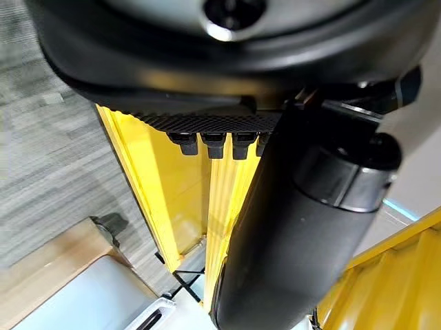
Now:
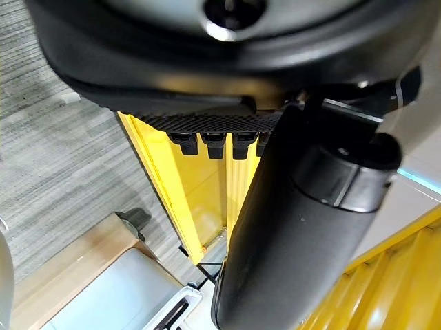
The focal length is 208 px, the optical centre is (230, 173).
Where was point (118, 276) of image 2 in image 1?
[89, 284]
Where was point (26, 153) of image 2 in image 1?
out of view
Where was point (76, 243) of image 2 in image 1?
[45, 247]
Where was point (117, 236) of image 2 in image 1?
[90, 243]
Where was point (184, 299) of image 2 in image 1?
[157, 310]
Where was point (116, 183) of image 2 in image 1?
[94, 187]
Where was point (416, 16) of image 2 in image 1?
on the gripper
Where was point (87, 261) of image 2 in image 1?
[56, 268]
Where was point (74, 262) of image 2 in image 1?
[41, 268]
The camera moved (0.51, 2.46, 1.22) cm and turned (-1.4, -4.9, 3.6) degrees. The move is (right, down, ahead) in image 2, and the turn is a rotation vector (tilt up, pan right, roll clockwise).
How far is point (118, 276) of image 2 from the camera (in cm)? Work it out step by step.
Same point in image 1: (89, 284)
Lens distortion: small
Without the rotation = (89, 284) rotated by (1.4, 4.9, -3.6) degrees = (122, 280)
Disparity in x = 122 - 118 = 4 px, too small to triangulate
Depth by eye ≈ 75.8 cm
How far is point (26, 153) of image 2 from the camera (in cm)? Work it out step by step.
Same point in image 1: out of view, so can't triangulate
Depth by eye ≈ 58.6 cm
